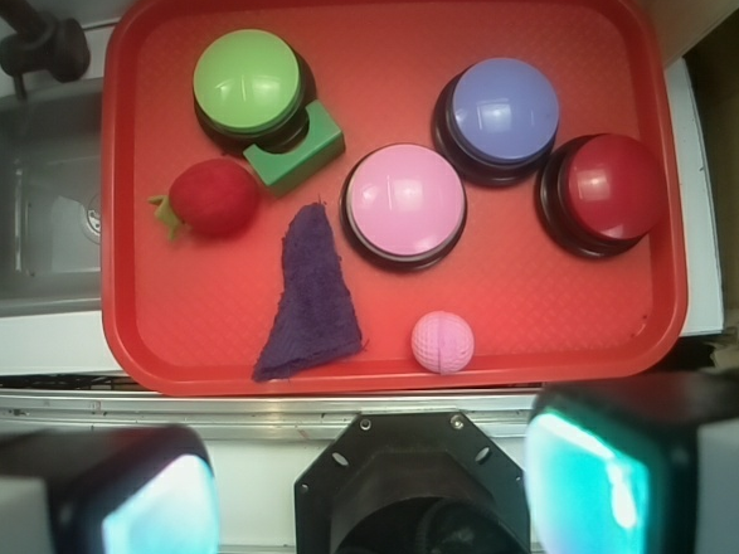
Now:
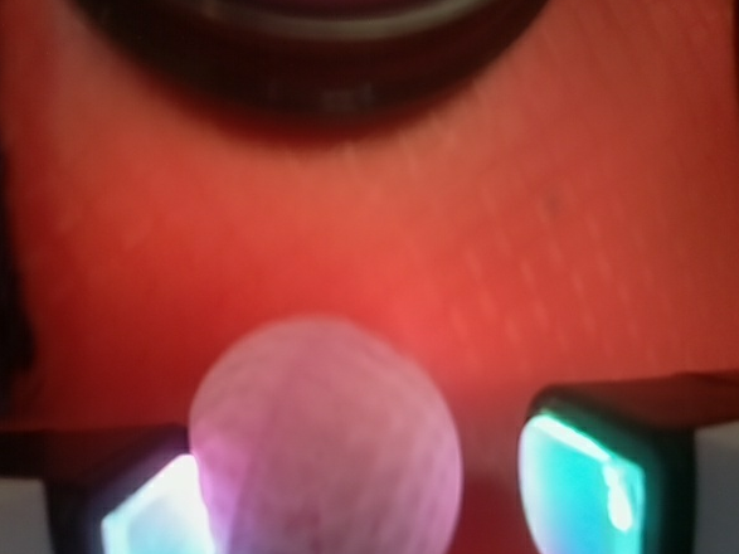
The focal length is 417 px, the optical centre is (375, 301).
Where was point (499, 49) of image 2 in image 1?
[461, 233]
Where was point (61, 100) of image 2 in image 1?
[361, 276]
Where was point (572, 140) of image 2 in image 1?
[490, 250]
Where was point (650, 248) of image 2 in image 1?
[527, 273]
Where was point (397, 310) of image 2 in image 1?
[450, 308]
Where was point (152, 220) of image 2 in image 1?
[387, 299]
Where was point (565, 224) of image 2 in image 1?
[494, 274]
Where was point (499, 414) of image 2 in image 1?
[489, 333]
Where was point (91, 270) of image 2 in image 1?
[375, 313]
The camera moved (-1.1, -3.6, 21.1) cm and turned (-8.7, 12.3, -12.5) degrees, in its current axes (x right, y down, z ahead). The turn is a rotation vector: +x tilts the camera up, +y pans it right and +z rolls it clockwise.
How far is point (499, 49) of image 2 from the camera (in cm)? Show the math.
Same point in image 1: (461, 233)
Lens distortion: too large to triangulate
Estimated depth: about 7.6 cm
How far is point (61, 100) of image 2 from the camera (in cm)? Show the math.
Same point in image 1: (361, 276)
Lens distortion: too large to triangulate
Estimated depth: about 6.1 cm
